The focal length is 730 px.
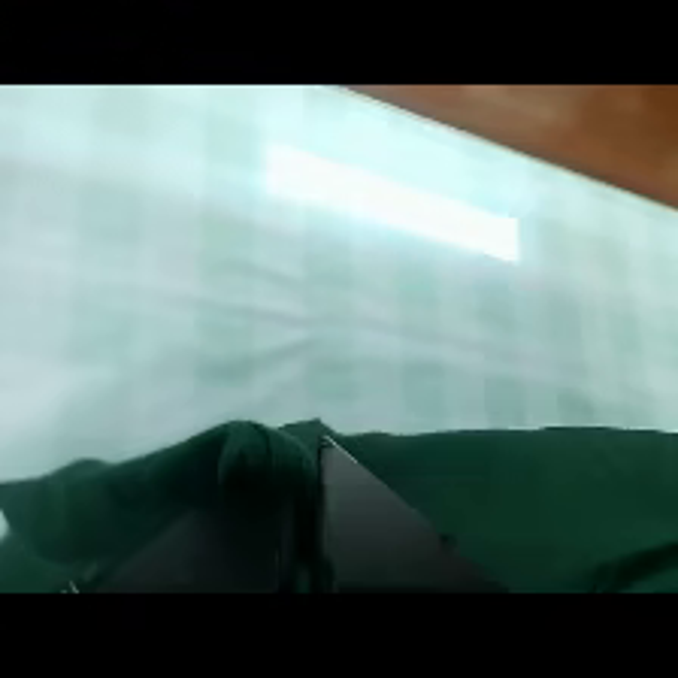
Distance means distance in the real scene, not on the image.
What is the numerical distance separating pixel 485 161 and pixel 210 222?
28.9cm

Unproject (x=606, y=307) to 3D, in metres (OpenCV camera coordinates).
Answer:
(0.270, -0.041, 0.675)

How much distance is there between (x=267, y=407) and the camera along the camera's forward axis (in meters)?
0.473

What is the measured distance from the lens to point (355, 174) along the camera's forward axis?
577 millimetres

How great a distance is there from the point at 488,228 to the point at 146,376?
33.9 cm

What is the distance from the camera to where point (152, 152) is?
49.4cm

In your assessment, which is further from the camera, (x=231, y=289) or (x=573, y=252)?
(x=573, y=252)

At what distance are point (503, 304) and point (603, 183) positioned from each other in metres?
0.230

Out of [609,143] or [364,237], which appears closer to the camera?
[364,237]

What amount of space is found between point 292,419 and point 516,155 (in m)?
0.368

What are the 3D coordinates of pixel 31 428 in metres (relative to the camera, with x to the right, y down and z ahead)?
(-0.156, 0.042, 0.399)

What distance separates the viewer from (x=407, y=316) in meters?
0.555

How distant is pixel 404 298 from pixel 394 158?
12.7 centimetres

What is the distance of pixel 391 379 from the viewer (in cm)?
52.8

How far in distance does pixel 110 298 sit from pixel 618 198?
0.540 metres

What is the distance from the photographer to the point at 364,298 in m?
0.541

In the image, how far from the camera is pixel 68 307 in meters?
0.432

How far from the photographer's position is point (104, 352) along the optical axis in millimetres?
433

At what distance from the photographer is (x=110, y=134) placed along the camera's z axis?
1.585 ft

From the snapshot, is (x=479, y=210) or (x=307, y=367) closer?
(x=307, y=367)

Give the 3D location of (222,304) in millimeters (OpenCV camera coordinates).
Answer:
(-62, -31, 482)
